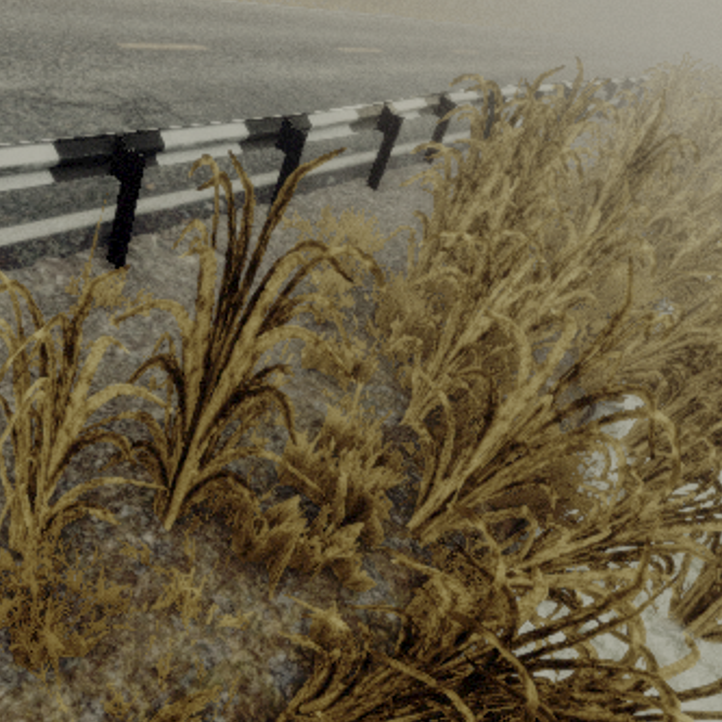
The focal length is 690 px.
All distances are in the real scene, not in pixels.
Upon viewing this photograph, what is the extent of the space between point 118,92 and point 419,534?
6.09 m

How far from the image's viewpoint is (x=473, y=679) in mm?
2049

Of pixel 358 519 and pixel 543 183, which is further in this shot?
pixel 543 183

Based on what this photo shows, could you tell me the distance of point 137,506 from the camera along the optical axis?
3403 mm

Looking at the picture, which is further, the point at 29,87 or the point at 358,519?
the point at 29,87

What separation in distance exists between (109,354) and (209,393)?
5.35 feet

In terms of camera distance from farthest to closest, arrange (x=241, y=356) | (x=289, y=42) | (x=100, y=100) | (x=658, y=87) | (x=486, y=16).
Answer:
(x=486, y=16), (x=658, y=87), (x=289, y=42), (x=100, y=100), (x=241, y=356)

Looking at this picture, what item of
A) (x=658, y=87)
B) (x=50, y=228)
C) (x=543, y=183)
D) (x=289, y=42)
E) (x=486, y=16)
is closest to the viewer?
(x=50, y=228)

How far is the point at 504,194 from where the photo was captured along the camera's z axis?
18.5ft

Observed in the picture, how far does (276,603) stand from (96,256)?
117 inches

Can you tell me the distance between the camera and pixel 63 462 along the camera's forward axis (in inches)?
104

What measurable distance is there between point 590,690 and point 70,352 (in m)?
1.97

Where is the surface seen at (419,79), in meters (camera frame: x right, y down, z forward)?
(1.11, -5.66, 13.69)

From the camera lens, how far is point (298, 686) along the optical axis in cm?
308

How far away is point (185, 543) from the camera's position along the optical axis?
3301 millimetres

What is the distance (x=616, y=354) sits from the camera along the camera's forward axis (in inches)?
137

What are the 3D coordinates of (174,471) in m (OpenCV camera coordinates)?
(-0.88, 0.51, 3.20)

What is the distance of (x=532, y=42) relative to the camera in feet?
89.5

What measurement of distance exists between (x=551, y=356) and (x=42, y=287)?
326 centimetres

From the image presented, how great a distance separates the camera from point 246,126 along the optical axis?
19.1 ft

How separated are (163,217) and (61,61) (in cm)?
350

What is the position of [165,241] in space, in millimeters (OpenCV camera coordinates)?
(-1627, -995, 5507)

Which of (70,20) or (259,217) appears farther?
(70,20)
